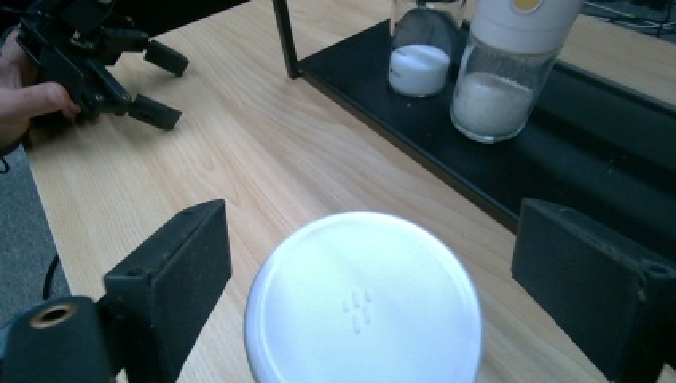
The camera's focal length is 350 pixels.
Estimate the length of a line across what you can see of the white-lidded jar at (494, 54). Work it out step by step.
Real size: about 5.8 cm
Endpoints: (467, 41), (545, 78)
Size in pixels = sqrt((545 - 467)^2 + (78 - 41)^2) = 86 px
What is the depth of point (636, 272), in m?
0.06
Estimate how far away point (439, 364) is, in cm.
7.8
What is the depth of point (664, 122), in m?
0.28
